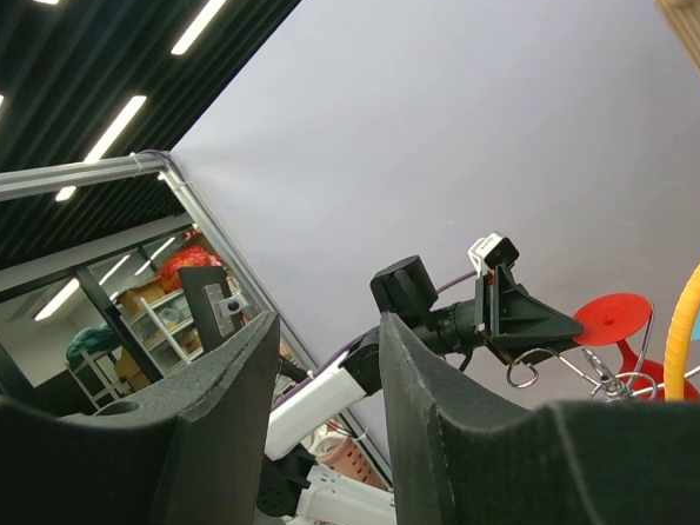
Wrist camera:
As seen in the photo, which lies farther from the camera: the point at (130, 192) or the point at (672, 260)?
The point at (130, 192).
Which of the point at (306, 51) or the point at (226, 213) is the shorter distance from the camera?
The point at (306, 51).
If I'm looking through this camera, how far away is the point at (285, 119)? Roughly is fine.
Around 87 cm.
Tell me the distance between the camera and the point at (150, 318). Roughly is fine.
Around 437 cm.
The point at (406, 90) is how far from the camera? Roughly is fine.
Around 77 cm.
